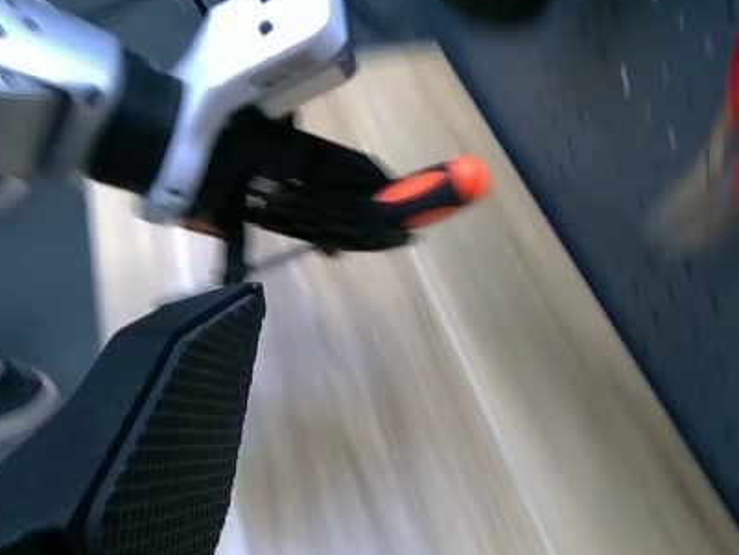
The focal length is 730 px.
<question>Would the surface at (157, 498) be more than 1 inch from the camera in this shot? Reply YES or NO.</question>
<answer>YES</answer>
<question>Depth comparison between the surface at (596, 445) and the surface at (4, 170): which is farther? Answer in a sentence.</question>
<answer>The surface at (596, 445) is deeper.</answer>
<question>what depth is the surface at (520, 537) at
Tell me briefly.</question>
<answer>Somewhere near 14.1 inches.</answer>
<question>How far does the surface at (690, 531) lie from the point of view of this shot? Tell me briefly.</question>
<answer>Approximately 14.1 inches.</answer>
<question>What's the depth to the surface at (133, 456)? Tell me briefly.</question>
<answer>Somewhere near 2.6 inches.</answer>
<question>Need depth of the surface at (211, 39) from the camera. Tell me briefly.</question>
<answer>10.3 inches, roughly.</answer>
